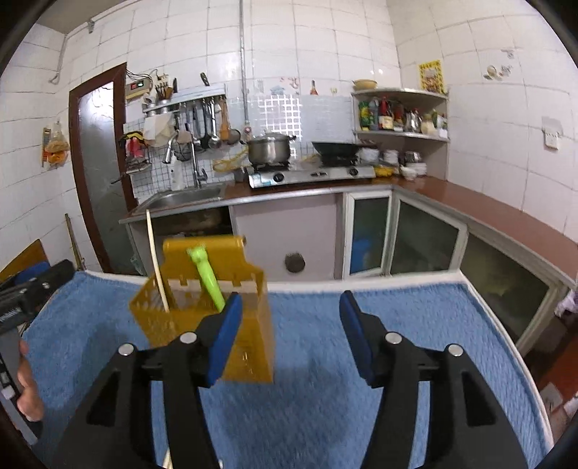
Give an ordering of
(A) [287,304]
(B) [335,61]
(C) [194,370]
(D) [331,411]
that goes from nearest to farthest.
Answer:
(C) [194,370] < (D) [331,411] < (A) [287,304] < (B) [335,61]

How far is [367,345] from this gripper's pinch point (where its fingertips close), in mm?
62

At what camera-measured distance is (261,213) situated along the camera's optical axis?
1119 mm

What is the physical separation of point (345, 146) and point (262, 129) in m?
0.61

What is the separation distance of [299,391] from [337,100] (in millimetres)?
1773

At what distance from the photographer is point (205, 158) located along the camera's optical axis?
138.0 centimetres

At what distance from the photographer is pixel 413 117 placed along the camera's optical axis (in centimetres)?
119.1

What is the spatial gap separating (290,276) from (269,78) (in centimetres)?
137.5

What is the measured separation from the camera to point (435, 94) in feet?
3.42

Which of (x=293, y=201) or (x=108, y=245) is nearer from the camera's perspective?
(x=293, y=201)

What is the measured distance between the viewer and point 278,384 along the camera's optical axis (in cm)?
23.5

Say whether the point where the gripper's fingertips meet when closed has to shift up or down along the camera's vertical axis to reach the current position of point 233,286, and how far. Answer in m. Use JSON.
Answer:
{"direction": "down", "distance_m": 0.024}

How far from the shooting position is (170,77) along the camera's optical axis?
1.11 metres

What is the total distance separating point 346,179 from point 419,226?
1.593ft

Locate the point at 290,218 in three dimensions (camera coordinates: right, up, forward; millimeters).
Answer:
(4, 99, 1175)

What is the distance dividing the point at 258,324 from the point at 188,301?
5.38 inches

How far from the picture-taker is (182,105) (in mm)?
1177

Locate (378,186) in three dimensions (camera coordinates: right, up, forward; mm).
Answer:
(493, 279, 1144)

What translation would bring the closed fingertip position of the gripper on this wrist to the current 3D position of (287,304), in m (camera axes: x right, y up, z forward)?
(-0.006, -0.080, 0.245)

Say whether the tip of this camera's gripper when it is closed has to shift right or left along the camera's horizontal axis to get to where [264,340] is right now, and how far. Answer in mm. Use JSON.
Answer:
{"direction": "left", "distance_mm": 27}

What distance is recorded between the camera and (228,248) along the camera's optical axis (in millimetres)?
242

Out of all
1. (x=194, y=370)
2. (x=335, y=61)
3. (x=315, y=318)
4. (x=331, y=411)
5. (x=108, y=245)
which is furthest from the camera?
(x=108, y=245)

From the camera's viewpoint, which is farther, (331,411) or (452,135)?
(452,135)

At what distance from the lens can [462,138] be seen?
105.1cm

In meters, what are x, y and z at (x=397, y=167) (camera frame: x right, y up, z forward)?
(0.778, 0.506, 1.426)

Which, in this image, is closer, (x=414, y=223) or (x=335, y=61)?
(x=414, y=223)

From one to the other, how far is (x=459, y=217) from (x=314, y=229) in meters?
0.77
